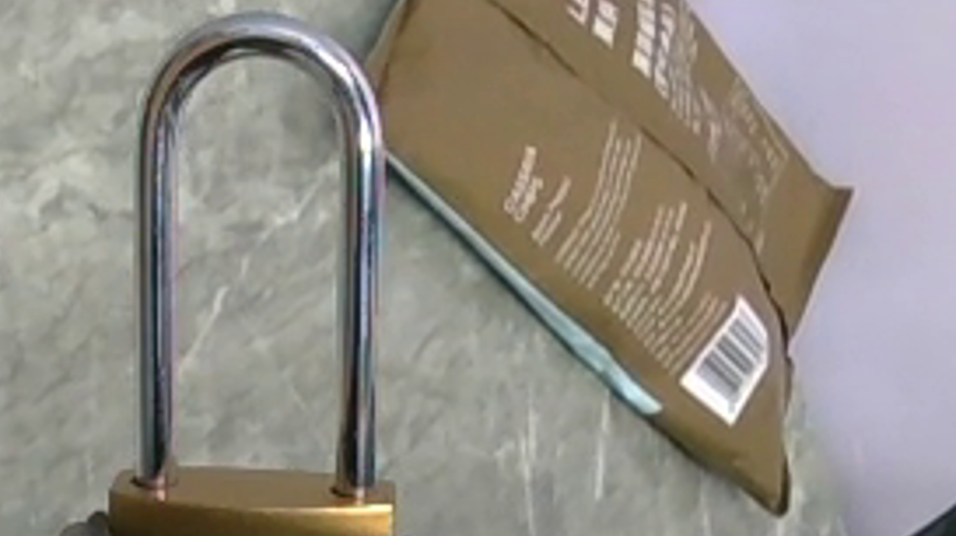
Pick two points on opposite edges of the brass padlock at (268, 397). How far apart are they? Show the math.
Real span ≈ 2.3 cm
Endpoints: (141, 397), (372, 397)
Span in pixels = 372 - 141 = 231 px
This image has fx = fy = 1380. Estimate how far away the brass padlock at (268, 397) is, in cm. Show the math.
Distance from the camera = focal length × real span / span in pixels = 1380 × 2.3 / 231 = 13.7 cm
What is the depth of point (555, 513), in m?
0.528
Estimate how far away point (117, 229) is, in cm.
40.7
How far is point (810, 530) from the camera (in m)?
0.665
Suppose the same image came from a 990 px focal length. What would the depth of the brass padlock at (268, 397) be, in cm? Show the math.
Distance from the camera = focal length × real span / span in pixels = 990 × 2.3 / 231 = 9.9 cm
